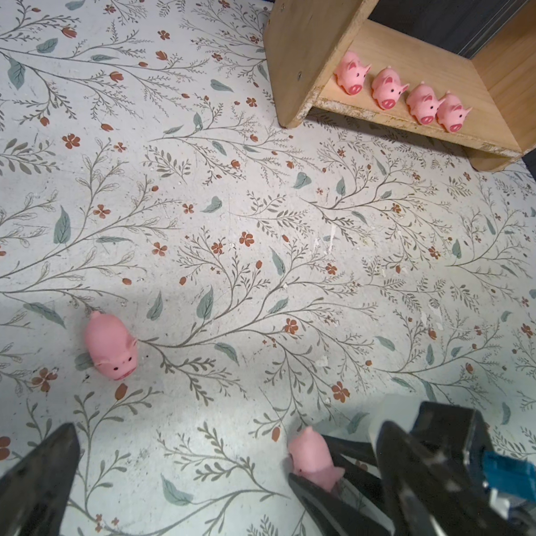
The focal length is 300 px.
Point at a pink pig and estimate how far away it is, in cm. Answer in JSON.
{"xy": [112, 345], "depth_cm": 21.8}
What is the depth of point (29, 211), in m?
0.261
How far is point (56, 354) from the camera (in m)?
0.228
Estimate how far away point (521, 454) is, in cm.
33.3
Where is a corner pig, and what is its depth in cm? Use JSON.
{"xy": [350, 73], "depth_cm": 35.0}
